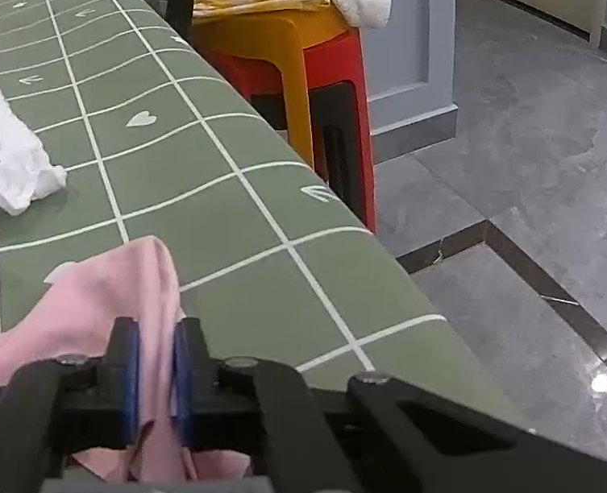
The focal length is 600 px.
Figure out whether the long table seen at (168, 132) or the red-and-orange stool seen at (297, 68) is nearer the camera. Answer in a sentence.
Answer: Between the red-and-orange stool seen at (297, 68) and the long table seen at (168, 132), the one that comes first in depth is the long table.
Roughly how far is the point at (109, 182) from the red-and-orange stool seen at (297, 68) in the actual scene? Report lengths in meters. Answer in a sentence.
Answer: The distance separating the point at (109, 182) and the red-and-orange stool seen at (297, 68) is roughly 0.684m.
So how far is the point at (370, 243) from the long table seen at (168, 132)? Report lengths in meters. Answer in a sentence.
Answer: In the real scene, the point at (370, 243) and the long table seen at (168, 132) are separated by 0.114m, point to point.
